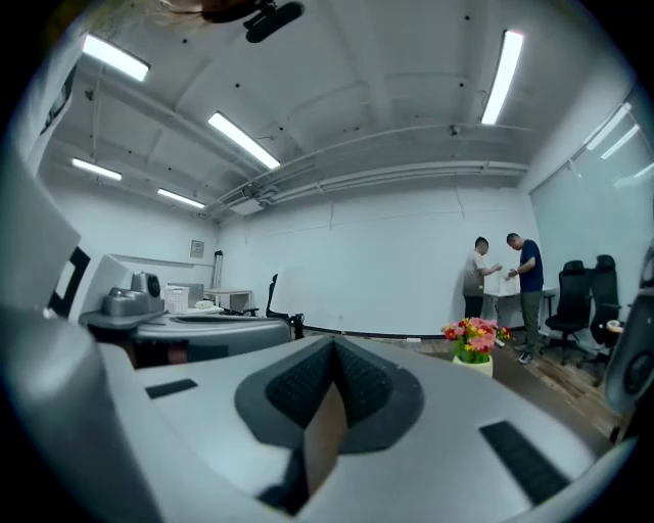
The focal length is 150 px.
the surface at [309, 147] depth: 263.6cm
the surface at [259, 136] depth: 223.5cm
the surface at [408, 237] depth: 247.0cm
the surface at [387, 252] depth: 257.4cm
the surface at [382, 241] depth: 263.3cm
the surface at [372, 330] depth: 251.6cm
